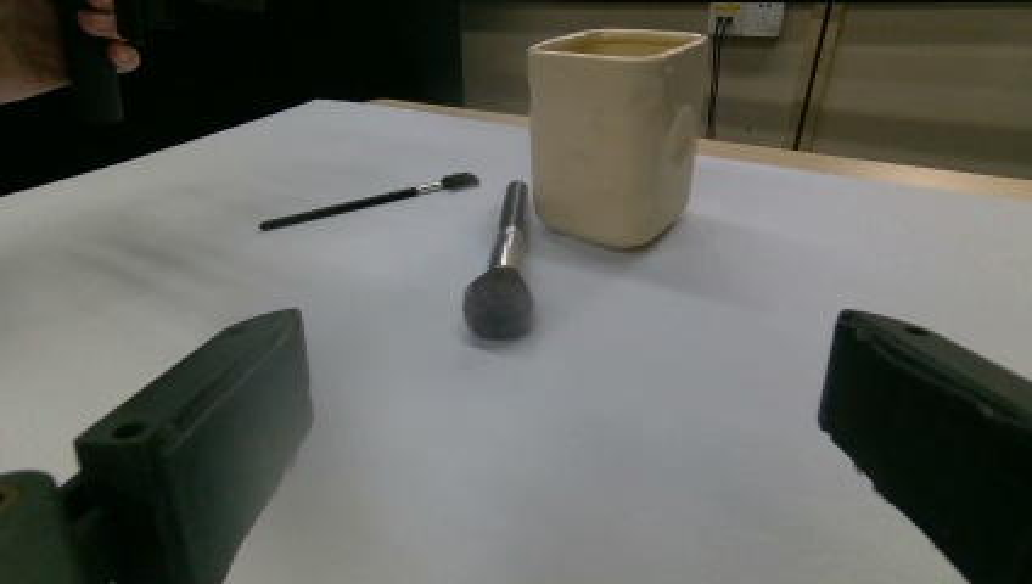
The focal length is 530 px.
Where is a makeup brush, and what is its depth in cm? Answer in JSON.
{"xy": [495, 300], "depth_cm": 24.5}
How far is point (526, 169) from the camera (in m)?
0.434
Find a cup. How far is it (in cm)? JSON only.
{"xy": [617, 79], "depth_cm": 25.6}
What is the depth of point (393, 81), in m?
1.266
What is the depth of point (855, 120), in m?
1.305
